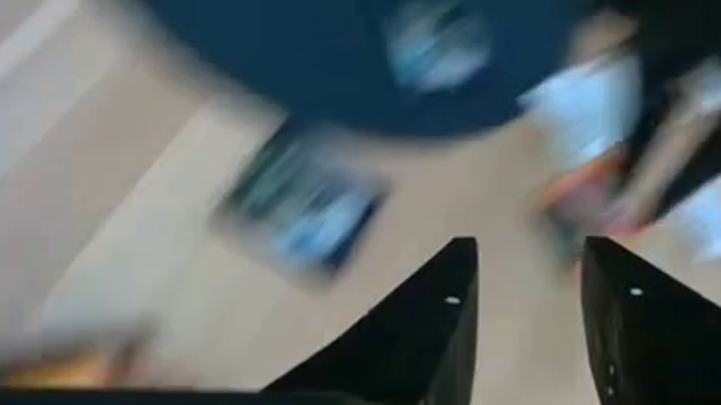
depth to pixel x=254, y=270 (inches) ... 13.7
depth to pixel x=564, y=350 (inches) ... 15.6
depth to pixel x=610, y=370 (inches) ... 3.4
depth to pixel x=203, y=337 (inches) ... 13.1
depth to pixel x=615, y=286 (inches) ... 3.2
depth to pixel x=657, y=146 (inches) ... 11.8
